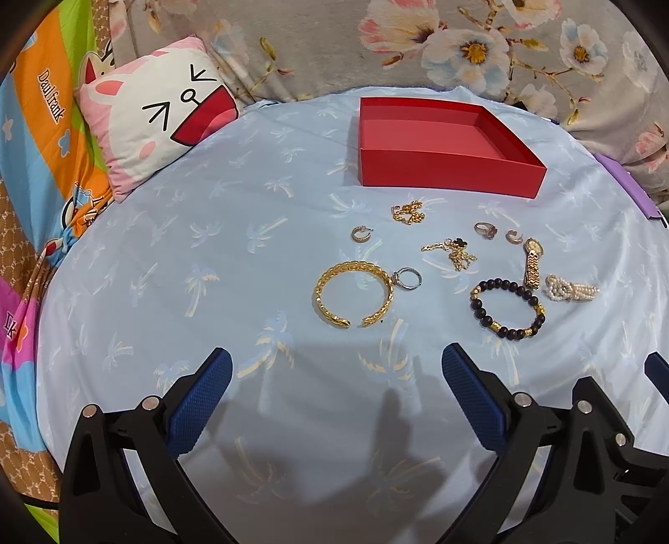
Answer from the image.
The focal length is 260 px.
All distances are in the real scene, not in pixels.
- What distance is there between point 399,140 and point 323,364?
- approximately 13.8 inches
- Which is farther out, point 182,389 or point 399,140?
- point 399,140
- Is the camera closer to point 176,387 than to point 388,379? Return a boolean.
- true
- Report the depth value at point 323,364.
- approximately 6.5 inches
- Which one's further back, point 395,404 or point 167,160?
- point 167,160
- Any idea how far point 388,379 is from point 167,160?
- approximately 21.8 inches
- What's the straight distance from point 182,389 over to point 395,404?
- approximately 4.8 inches
